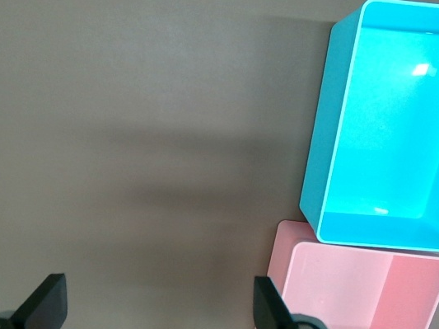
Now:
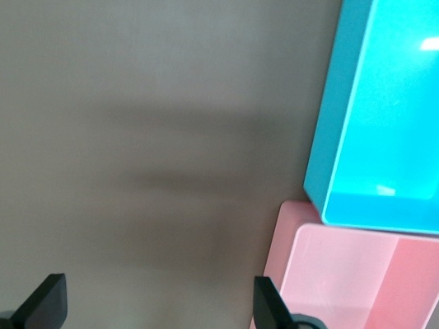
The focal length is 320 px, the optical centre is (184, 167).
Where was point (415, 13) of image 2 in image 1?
[396, 47]
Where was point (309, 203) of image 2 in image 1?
[305, 222]
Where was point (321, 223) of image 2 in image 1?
[317, 240]
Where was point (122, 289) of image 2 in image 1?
[124, 307]
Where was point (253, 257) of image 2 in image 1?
[252, 276]
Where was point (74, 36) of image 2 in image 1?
[84, 67]
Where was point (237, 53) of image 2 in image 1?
[235, 82]
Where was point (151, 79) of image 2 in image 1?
[155, 106]
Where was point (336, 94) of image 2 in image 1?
[327, 119]
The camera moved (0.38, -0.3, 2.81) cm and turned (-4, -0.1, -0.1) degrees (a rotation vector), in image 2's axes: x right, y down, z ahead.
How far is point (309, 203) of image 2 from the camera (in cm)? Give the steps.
Match in image 1: (305, 222)
Lens distortion: small
With the camera's turn undone = (305, 222) rotated by (4, 0.1, 0.1) degrees = (304, 199)
Disparity in x = 304 - 309 = -5 px, too small to triangulate
Estimated depth ≈ 52.0 cm
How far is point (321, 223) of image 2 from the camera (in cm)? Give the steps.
Match in image 1: (317, 240)
Lens distortion: small
With the camera's turn undone = (317, 240) rotated by (4, 0.1, 0.1) degrees = (316, 217)
Disparity in y = 217 - 223 = -6 px, too small to triangulate
Estimated depth ≈ 44.7 cm
